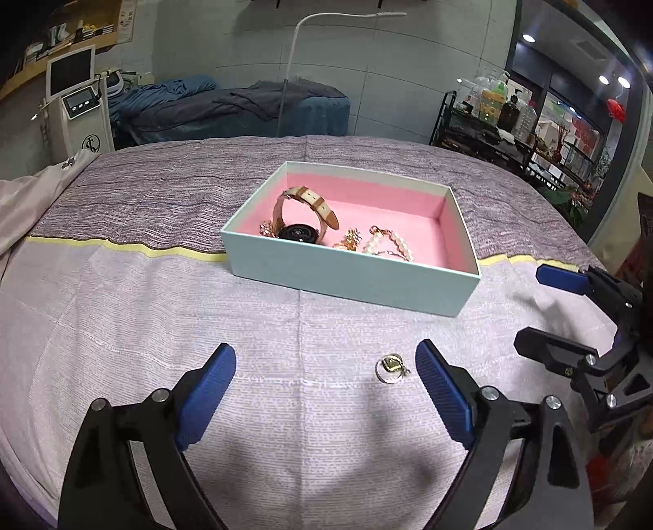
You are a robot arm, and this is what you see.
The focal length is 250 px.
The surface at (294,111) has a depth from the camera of 817mm.
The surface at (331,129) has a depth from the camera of 1012mm.
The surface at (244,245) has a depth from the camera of 184mm.
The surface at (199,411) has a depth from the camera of 69mm.
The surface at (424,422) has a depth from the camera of 131mm.
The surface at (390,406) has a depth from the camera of 140mm.
